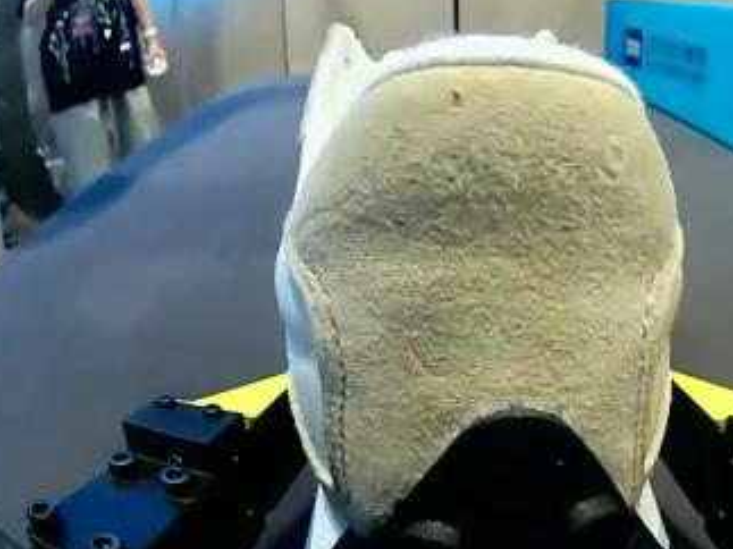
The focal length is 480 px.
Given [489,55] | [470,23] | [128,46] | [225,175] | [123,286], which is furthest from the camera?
[470,23]

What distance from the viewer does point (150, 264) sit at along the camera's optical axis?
273 mm

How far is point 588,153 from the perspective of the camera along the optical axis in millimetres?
42

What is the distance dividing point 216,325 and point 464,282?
18.9cm

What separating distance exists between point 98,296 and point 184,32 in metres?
1.885

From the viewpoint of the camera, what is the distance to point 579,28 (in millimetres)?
1516

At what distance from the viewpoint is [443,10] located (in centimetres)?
146.4

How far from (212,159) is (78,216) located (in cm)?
14.6

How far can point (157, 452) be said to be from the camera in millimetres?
79

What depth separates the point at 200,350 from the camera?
0.662 ft

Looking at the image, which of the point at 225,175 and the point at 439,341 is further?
the point at 225,175

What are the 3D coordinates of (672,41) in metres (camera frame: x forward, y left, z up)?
(0.410, -0.338, 0.262)

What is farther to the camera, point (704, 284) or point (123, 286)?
point (123, 286)

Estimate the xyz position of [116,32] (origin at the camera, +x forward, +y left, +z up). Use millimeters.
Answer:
(1221, 838, 693)

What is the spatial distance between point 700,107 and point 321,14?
1.665 meters

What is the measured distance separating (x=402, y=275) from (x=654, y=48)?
0.592m

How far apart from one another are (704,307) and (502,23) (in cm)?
161.3

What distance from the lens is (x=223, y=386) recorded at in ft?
0.596

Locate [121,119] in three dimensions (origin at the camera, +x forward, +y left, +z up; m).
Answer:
(1.390, 0.848, 0.466)

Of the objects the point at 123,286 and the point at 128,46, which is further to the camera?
the point at 128,46

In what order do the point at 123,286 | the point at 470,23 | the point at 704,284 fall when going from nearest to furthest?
the point at 704,284 < the point at 123,286 < the point at 470,23

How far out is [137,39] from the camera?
4.286 ft

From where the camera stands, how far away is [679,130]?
0.400 m
